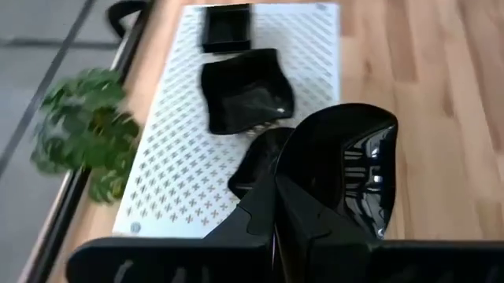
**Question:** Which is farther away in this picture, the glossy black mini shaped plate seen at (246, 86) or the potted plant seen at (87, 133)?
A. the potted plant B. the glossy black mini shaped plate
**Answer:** A

